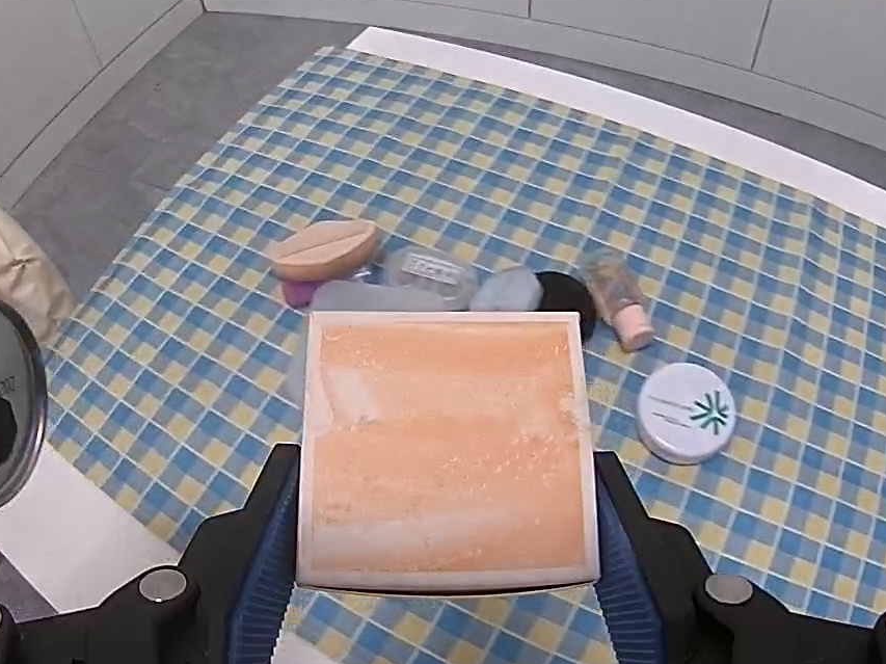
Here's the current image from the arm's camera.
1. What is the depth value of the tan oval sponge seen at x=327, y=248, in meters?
Depth: 0.382 meters.
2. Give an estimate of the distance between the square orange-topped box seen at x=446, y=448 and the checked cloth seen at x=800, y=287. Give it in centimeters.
Around 37.1 centimeters, point to point.
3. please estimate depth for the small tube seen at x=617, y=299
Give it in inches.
It's roughly 14.5 inches from the lens.
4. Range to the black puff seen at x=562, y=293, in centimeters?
About 37.7 centimeters from the camera.
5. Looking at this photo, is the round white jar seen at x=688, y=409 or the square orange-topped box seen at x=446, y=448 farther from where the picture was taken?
The round white jar sits farther back.
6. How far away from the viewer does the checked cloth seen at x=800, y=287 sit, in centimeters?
38.3 centimeters or so.
